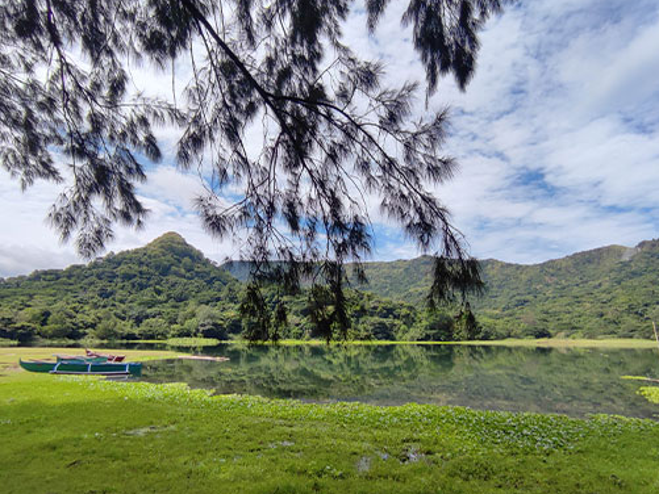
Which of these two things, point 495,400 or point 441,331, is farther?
point 495,400

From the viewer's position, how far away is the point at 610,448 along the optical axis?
251 inches

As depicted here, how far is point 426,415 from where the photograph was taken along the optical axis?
8997 mm

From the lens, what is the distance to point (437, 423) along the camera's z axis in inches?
319

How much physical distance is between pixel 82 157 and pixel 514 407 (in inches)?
562

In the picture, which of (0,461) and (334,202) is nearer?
(334,202)

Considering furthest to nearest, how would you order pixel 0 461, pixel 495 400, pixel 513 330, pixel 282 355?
pixel 513 330 > pixel 282 355 > pixel 495 400 > pixel 0 461

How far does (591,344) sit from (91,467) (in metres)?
61.3

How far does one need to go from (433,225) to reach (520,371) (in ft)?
79.8

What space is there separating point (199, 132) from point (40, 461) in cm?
471

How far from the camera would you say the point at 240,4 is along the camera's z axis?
3019 millimetres

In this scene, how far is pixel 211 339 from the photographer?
53518mm

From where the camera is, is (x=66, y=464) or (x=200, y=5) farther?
(x=66, y=464)

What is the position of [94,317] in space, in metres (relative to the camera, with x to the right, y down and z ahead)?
(-32.90, 9.91, 51.10)

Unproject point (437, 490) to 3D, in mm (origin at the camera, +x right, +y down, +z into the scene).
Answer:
(1235, 2787, 4007)

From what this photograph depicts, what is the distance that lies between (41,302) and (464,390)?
2431 inches

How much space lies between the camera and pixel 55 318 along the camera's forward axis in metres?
45.2

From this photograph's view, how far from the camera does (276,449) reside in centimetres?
554

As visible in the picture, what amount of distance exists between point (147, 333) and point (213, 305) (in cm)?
1032

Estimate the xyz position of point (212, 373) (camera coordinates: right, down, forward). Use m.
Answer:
(-6.33, 6.91, 19.56)

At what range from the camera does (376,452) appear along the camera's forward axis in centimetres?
568

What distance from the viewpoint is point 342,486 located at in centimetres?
412

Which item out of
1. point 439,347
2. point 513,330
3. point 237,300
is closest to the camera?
point 237,300
